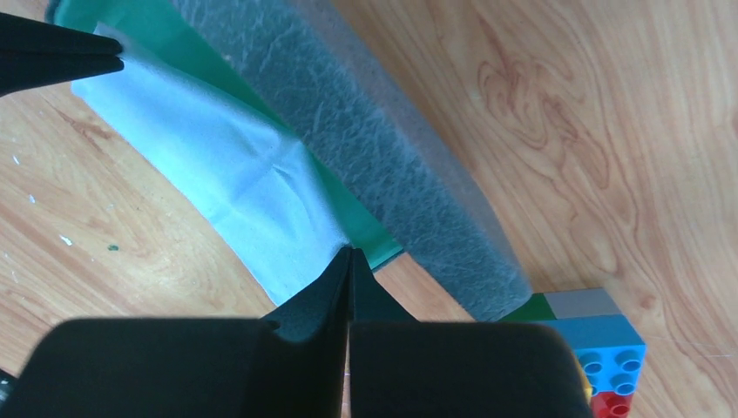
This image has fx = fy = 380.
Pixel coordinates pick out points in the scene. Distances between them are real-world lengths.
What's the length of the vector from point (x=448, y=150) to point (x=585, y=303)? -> 0.112 metres
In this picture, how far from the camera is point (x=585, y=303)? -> 0.192 metres
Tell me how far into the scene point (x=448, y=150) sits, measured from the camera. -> 0.160 metres
